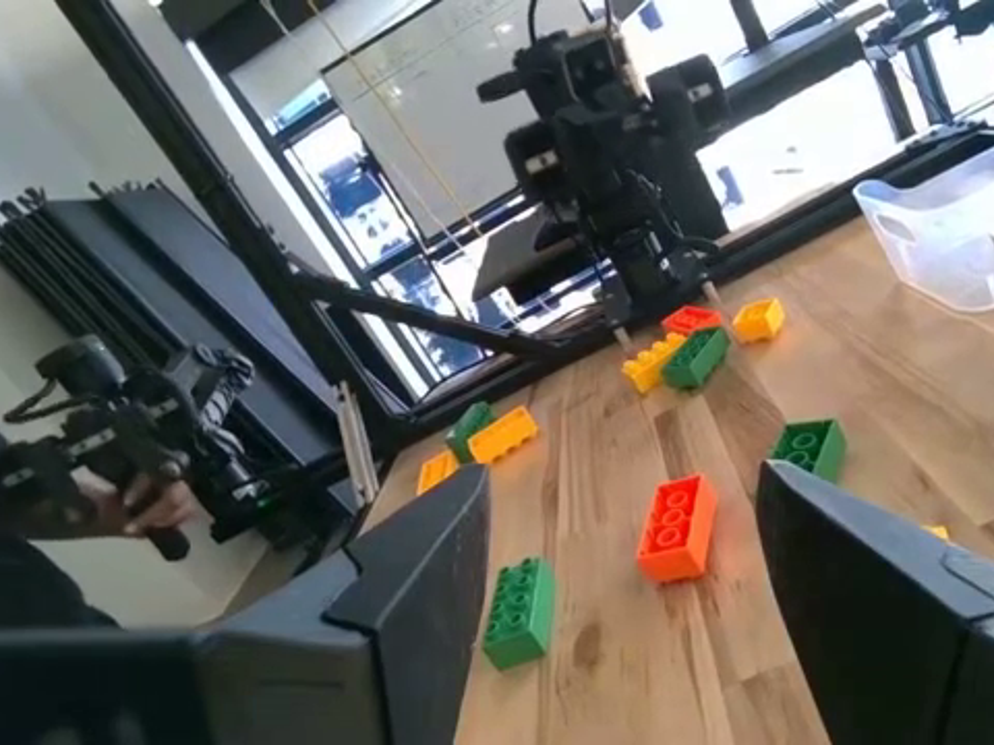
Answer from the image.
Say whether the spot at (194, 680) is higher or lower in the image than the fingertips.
The spot at (194, 680) is lower in the image.

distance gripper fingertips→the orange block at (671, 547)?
0.269 meters.

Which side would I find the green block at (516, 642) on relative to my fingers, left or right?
From what I can see, left.

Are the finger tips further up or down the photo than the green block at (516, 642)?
The finger tips are further up in the photo.

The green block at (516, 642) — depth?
Roughly 0.372 meters from the viewpoint.

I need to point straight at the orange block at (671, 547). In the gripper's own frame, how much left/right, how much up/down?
To center the orange block at (671, 547) on the tool axis, the gripper moves 0.045 meters right and 0.160 meters down.

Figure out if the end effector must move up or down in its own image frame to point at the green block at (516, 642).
It has to go down to point at the green block at (516, 642).

